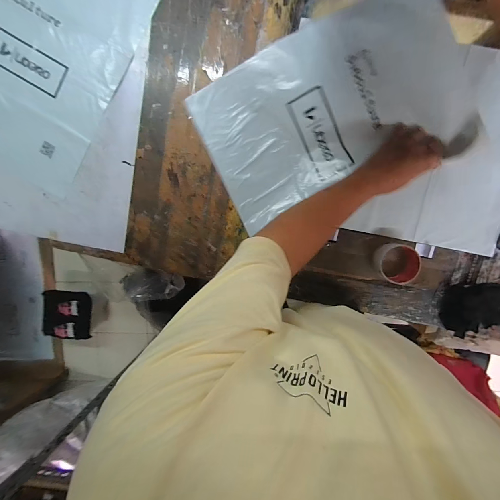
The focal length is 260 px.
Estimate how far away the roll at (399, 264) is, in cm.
55.9
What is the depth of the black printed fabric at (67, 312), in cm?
130.0
